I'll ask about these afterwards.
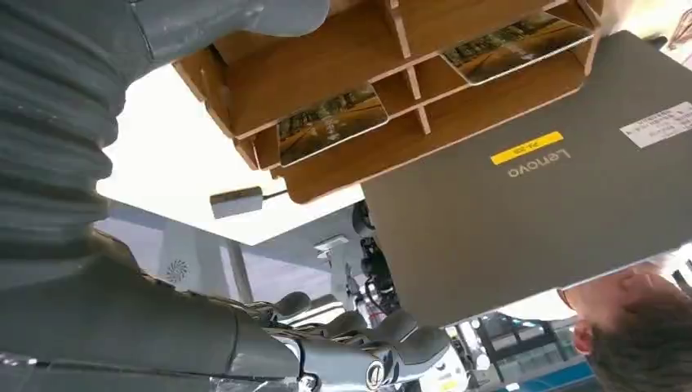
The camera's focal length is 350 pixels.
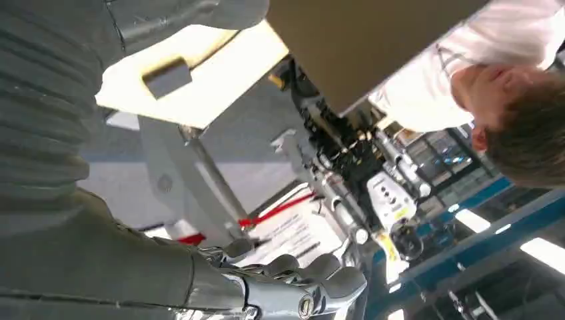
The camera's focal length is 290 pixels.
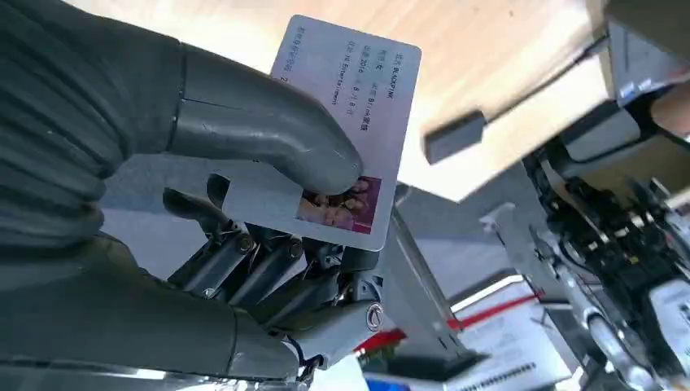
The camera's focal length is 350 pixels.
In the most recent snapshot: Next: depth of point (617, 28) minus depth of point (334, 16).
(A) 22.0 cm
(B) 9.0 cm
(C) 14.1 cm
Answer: B
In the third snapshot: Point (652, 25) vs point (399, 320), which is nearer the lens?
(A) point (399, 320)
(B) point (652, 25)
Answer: B
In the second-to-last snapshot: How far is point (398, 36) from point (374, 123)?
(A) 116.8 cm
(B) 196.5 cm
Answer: B
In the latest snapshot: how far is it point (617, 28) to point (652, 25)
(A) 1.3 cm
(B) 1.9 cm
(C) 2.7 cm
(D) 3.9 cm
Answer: D
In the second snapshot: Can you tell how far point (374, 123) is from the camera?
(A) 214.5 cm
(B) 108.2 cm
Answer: A
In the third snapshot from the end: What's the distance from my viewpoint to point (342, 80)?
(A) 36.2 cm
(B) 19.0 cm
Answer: B
